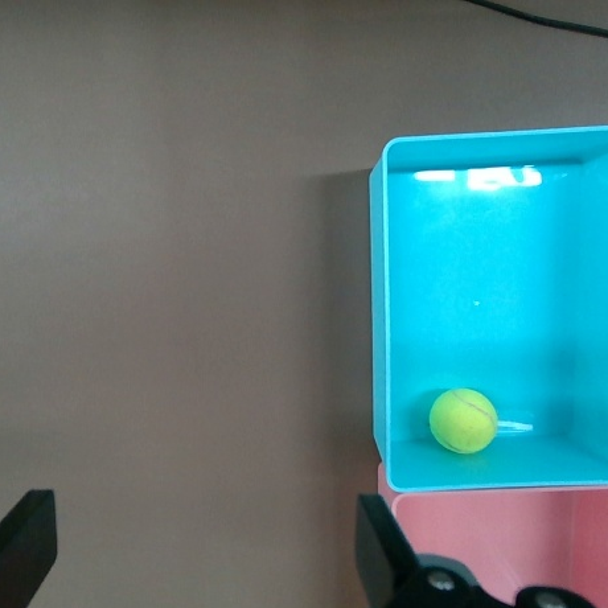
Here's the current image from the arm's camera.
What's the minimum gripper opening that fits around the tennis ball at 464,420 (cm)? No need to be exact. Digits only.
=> 7
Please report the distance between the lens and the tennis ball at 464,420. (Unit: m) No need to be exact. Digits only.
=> 0.52
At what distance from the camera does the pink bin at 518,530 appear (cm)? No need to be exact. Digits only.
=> 58
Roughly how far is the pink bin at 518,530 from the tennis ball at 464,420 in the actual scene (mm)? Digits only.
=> 179
